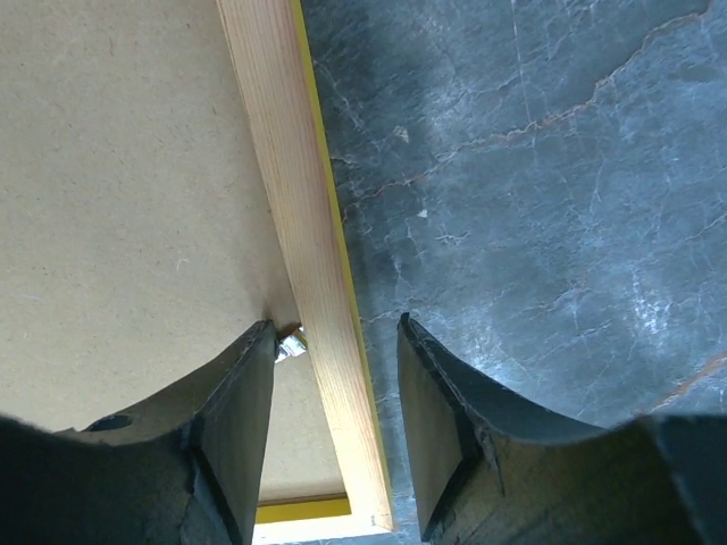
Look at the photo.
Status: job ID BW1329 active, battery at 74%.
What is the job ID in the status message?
The job ID is BW1329.
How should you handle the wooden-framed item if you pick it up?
Grip its wooden edge firmly and keep it level as you lift it slowly.
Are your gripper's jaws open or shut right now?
They are open, with a gap between them.
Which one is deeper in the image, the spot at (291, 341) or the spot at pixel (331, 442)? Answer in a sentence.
It's the spot at pixel (331, 442).
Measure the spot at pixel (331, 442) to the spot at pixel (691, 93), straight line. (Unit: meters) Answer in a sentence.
It's about 0.154 m.
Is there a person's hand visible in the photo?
No, there isn't.
